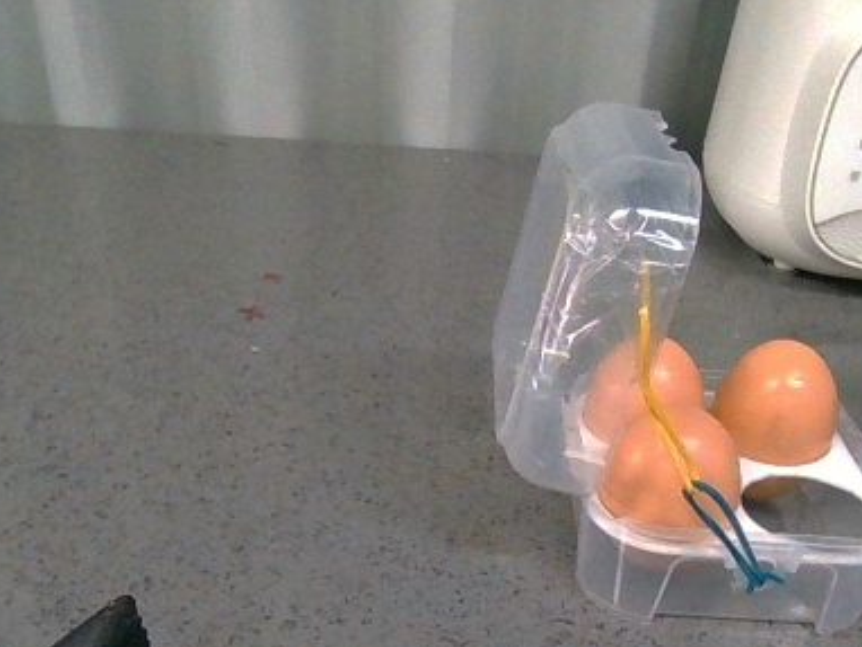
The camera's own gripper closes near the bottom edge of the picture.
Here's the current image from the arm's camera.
<question>Would the gripper still be short of the egg at x=610, y=400 after advancing 24 cm in the direction it points?
[1] No [2] Yes</question>
<answer>[1] No</answer>
<question>how far left or right do the fingers have to go to be in line with the egg at x=610, y=400
[1] right 4 cm [2] left 4 cm</question>
<answer>[1] right 4 cm</answer>
